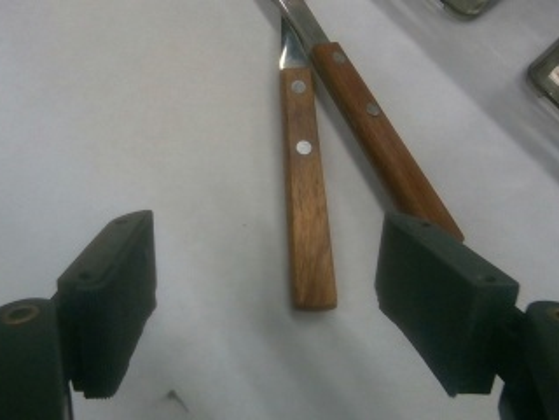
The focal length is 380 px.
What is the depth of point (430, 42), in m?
0.176
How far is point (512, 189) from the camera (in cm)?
15.5
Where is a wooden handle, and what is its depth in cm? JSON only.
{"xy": [416, 198], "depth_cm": 14.2}
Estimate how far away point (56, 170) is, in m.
0.160
